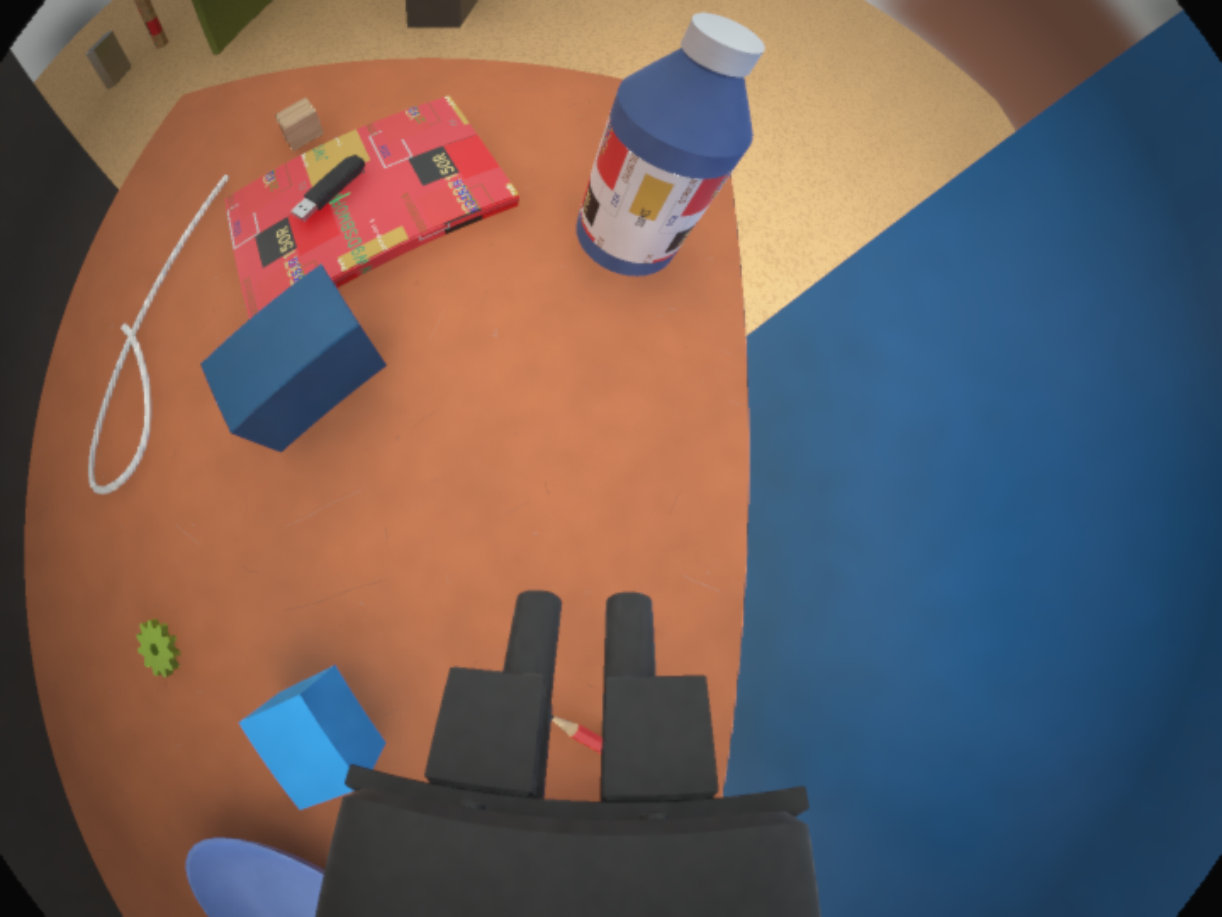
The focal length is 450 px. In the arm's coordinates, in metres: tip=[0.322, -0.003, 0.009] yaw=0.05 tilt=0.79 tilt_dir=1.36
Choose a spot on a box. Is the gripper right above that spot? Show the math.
Box: at (291, 364)
Going straight down, the gripper lands at: (551, 570)
Error right in the picture ≈ -0.118 m
Error up in the picture ≈ 0.083 m
Picture right, in the arm's axes = (cos(yaw), sin(yaw)) = (cos(0.05), sin(0.05)) = (0.999, 0.050)
Picture up, in the arm's axes = (-sin(yaw), cos(yaw)) = (-0.050, 0.999)
Move = error right * picture right + error up * picture up = -0.118 * (0.999, 0.050) + 0.083 * (-0.050, 0.999) = (-0.122, 0.077) m
New position = tip + move = (0.322, -0.003) + (-0.122, 0.077) = (0.200, 0.074) m
Distance to move = sqrt((-0.122)^2 + 0.077^2) = 0.144 m
Lined up (within 0.02 m)? 0.144 >= 0.02, so no
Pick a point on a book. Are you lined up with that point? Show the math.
Book: at (374, 213)
Going straight down, the gripper lands at: (551, 570)
Error right in the picture ≈ -0.114 m
Error up in the picture ≈ 0.193 m
Picture right, in the arm's axes = (cos(yaw), sin(yaw)) = (cos(0.05), sin(0.05)) = (0.999, 0.050)
Picture up, in the arm's axes = (-sin(yaw), cos(yaw)) = (-0.050, 0.999)
Move = error right * picture right + error up * picture up = -0.114 * (0.999, 0.050) + 0.193 * (-0.050, 0.999) = (-0.124, 0.187) m
New position = tip + move = (0.322, -0.003) + (-0.124, 0.187) = (0.198, 0.184) m
Distance to move = sqrt((-0.124)^2 + 0.187^2) = 0.224 m
Lined up (within 0.02 m)? 0.224 >= 0.02, so no
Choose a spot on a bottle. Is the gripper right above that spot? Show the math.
Bottle: at (669, 148)
Going straight down, the gripper lands at: (551, 570)
Error right in the picture ≈ 0.029 m
Error up in the picture ≈ 0.167 m
Picture right, in the arm's axes = (cos(yaw), sin(yaw)) = (cos(0.05), sin(0.05)) = (0.999, 0.050)
Picture up, in the arm's axes = (-sin(yaw), cos(yaw)) = (-0.050, 0.999)
Move = error right * picture right + error up * picture up = 0.029 * (0.999, 0.050) + 0.167 * (-0.050, 0.999) = (0.021, 0.168) m
New position = tip + move = (0.322, -0.003) + (0.021, 0.168) = (0.343, 0.165) m
Distance to move = sqrt(0.021^2 + 0.168^2) = 0.169 m
Lined up (within 0.02 m)? 0.169 >= 0.02, so no
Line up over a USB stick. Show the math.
USB stick: at (328, 187)
Going straight down, the gripper lands at: (551, 570)
Error right in the picture ≈ -0.145 m
Error up in the picture ≈ 0.207 m
Picture right, in the arm's axes = (cos(yaw), sin(yaw)) = (cos(0.05), sin(0.05)) = (0.999, 0.050)
Picture up, in the arm's axes = (-sin(yaw), cos(yaw)) = (-0.050, 0.999)
Move = error right * picture right + error up * picture up = -0.145 * (0.999, 0.050) + 0.207 * (-0.050, 0.999) = (-0.155, 0.200) m
New position = tip + move = (0.322, -0.003) + (-0.155, 0.200) = (0.167, 0.197) m
Distance to move = sqrt((-0.155)^2 + 0.200^2) = 0.253 m
Lined up before moving (within 0.02 m)? 0.253 >= 0.02, so no
